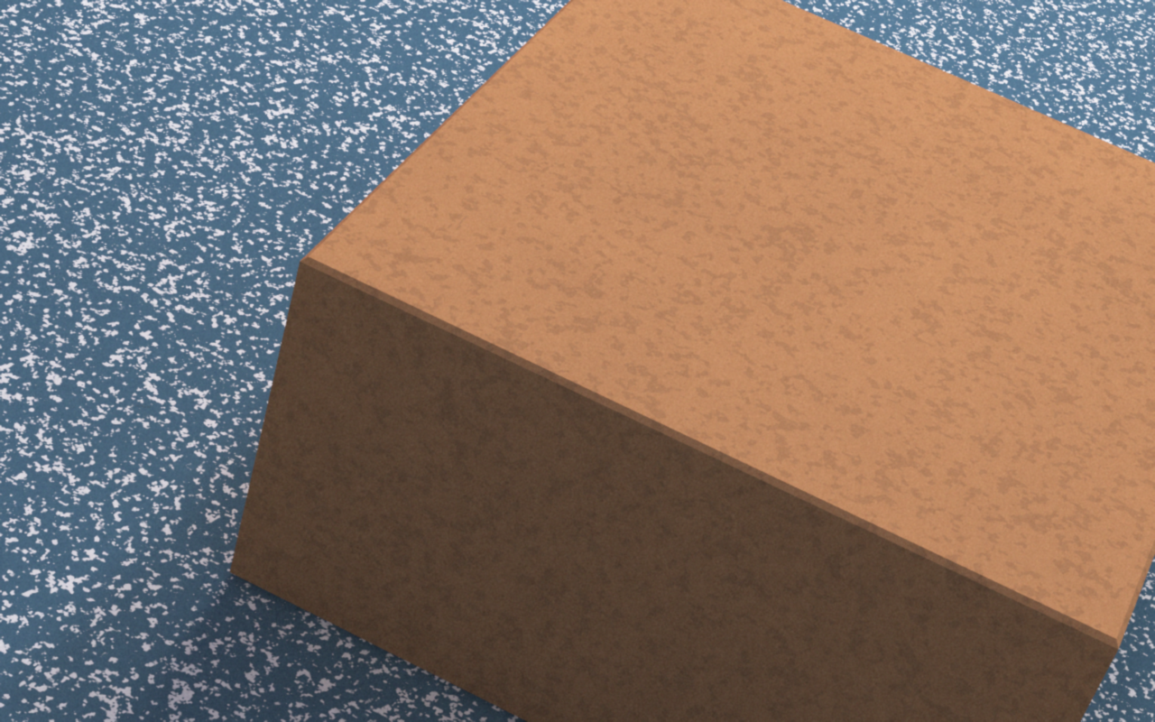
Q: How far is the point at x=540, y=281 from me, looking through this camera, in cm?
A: About 36.5 centimetres.
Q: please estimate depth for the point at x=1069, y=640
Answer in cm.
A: About 33.6 centimetres.
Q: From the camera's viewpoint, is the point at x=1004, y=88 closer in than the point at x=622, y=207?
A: Nope.
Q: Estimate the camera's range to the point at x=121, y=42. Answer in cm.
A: About 50.1 centimetres.
